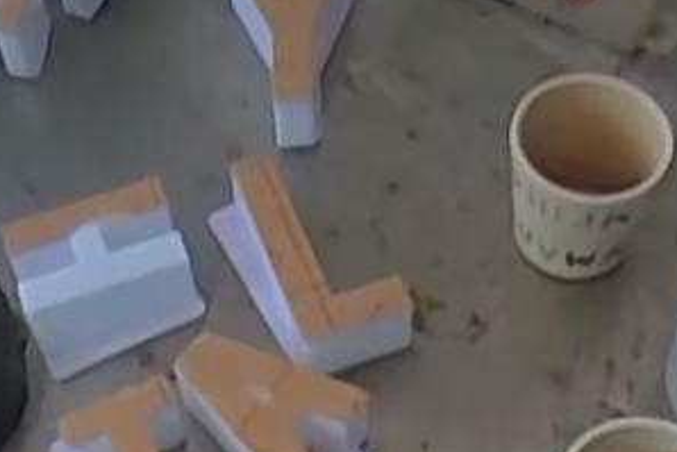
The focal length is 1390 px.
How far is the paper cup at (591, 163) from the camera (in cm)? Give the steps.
Endpoints: (588, 72), (588, 279)
Physical size ≈ 10.2 cm
Size in pixels = 279 − 72 = 207 px
Distance = focal length × physical size / size in pixels = 1390 × 10.2 / 207 = 68.5 cm
